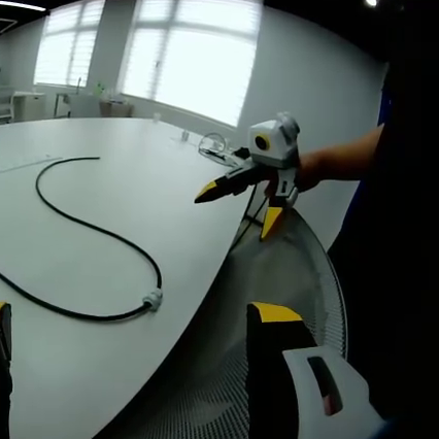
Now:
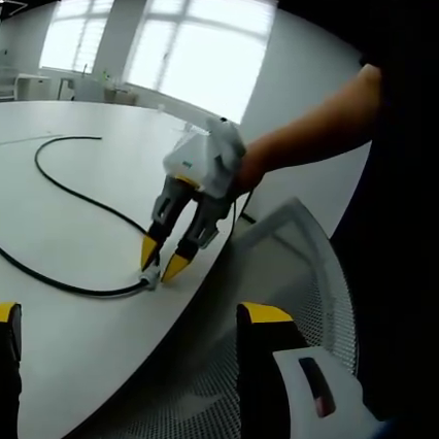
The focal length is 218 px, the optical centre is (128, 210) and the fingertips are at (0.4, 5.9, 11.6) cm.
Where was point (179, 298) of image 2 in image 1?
[181, 317]
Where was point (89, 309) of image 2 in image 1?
[93, 334]
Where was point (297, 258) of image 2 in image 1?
[294, 274]
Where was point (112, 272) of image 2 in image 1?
[114, 297]
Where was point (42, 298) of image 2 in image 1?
[48, 324]
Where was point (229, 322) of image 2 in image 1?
[229, 337]
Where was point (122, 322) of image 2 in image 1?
[125, 344]
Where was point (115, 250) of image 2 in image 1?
[117, 275]
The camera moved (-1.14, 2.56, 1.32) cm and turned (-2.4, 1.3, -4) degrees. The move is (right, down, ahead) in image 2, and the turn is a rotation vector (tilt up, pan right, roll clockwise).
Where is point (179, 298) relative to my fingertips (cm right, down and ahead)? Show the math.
In image 1: (181, 317)
Lens distortion: significant, but it mostly cancels in the depth
Without the rotation = (181, 317) rotated by (2.4, -1.3, 4) degrees = (168, 309)
Shift in x = 168 - 179 = -11 px
Pixels from centre = 168 - 128 = 40 px
Depth = (focal length · move right - pixels from centre · move ahead) / shift = (218 · (-1.14) - 40 · 1.32) / (-11) = (-248.52 - 52.8) / (-11) = -301.32 / (-11) = 27.4 cm
Right of the camera ≈ 7.0 cm
Down from the camera ≈ 12.0 cm
From the fingertips = (right, down, depth) - fingertips = (7.0, 12.0, 27.4) - (0.4, 5.9, 11.6) = (6.6, 6.1, 15.8) cm
Would the fingertips close on that exact spot? no
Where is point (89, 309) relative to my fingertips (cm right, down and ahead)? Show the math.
In image 1: (93, 334)
Lens distortion: too large to triangulate
Depth ≈ 22.4 cm
Right of the camera ≈ -4.4 cm
Down from the camera ≈ 11.1 cm
From the fingertips = (right, down, depth) - fingertips = (-4.4, 11.1, 22.4) - (0.4, 5.9, 11.6) = (-4.8, 5.2, 10.8) cm
Would the fingertips close on that exact spot? no
